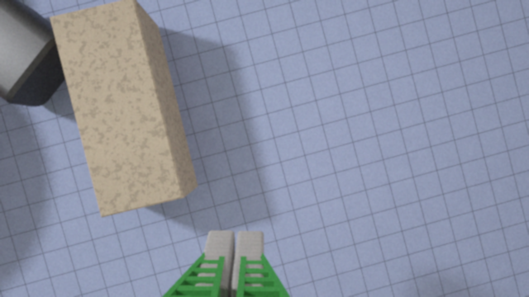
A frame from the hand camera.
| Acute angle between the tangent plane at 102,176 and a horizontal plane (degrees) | 0 |
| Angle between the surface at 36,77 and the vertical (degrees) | 0 |
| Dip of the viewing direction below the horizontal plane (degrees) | 88 |
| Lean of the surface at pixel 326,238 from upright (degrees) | 90 |
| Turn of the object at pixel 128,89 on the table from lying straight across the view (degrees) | 76 |
